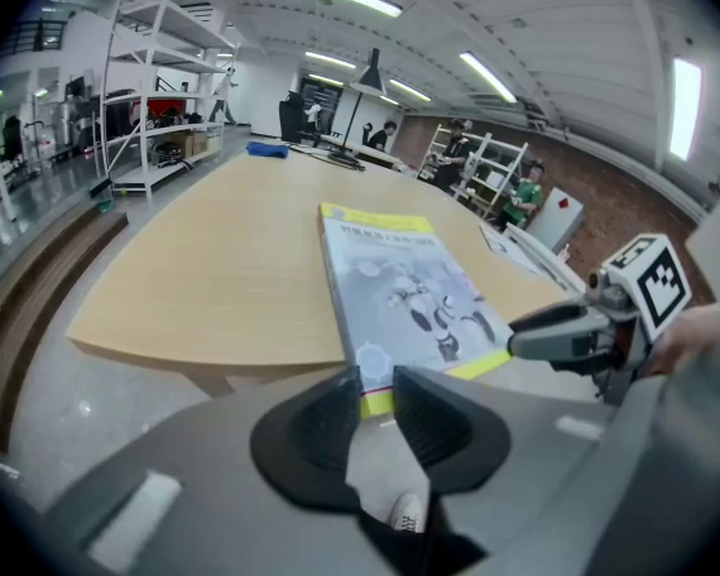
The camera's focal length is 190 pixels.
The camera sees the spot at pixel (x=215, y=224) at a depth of 18.2 cm.
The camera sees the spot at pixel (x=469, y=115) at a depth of 344.9 cm.
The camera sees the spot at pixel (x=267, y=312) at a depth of 13.2 cm.
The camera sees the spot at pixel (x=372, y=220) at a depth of 23.7 cm.
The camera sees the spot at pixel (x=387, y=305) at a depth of 15.1 cm.
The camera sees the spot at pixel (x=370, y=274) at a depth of 16.6 cm.
